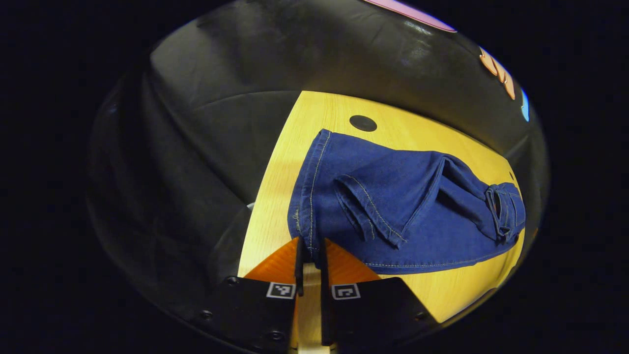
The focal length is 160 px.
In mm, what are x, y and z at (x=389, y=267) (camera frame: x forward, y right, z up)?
(130, 81, -107)

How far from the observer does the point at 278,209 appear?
0.167 m

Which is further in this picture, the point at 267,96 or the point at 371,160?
the point at 267,96

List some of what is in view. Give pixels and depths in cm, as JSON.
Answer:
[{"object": "wooden tabletop", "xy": [334, 110], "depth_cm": 29.4}]

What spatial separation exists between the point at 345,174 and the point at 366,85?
0.955 ft

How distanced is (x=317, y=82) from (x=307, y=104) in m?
0.089

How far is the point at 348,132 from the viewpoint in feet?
0.835

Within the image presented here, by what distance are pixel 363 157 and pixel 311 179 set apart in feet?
0.266

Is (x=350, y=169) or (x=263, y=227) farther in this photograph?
(x=350, y=169)

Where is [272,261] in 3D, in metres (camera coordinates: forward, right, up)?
(0.095, -0.029, -0.065)

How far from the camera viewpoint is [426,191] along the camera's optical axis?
151 millimetres

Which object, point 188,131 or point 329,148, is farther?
point 188,131

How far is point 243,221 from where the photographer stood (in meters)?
0.673

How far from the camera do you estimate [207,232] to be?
0.461 meters

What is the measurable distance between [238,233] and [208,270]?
25.4 cm

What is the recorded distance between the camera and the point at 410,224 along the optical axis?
0.480 ft

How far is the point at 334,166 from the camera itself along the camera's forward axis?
0.650 feet

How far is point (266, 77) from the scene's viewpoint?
30.2cm
